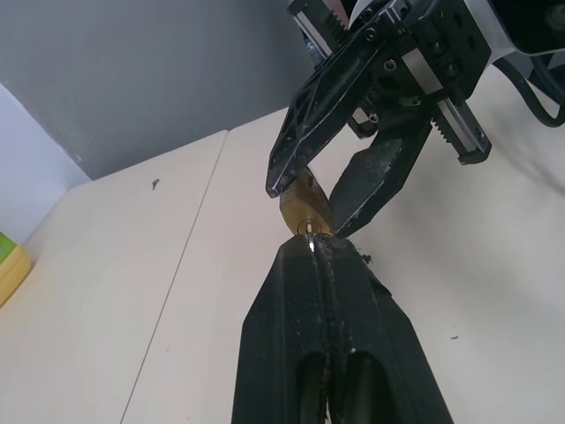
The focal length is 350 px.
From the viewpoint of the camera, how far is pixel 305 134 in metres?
0.107

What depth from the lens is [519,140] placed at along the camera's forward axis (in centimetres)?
27.5

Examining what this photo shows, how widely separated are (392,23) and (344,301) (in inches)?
4.05

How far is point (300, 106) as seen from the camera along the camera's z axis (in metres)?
0.116

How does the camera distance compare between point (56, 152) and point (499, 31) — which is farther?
point (56, 152)

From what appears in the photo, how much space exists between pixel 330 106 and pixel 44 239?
587 millimetres

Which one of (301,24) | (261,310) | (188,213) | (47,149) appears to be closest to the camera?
(261,310)

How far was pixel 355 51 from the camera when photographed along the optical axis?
0.122 m

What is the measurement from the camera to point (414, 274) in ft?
0.759

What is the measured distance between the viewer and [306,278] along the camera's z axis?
72 mm

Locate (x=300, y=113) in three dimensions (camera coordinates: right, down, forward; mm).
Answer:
(6, -32, 113)

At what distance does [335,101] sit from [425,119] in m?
0.045

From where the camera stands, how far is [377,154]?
13.5 cm

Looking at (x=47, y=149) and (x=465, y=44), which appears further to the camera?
(x=47, y=149)

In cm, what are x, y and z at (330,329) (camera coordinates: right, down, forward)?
(0.9, 2.1, 6.3)

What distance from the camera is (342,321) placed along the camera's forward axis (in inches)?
2.45

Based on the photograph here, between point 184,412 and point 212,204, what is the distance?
0.727ft

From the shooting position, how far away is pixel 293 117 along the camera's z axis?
4.57 inches

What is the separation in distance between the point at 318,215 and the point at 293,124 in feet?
0.102

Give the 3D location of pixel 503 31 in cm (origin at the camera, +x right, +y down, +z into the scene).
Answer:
(7.8, -6.5, 12.2)

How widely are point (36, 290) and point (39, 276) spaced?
3.1cm

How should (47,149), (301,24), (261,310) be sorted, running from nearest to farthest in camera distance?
1. (261,310)
2. (301,24)
3. (47,149)
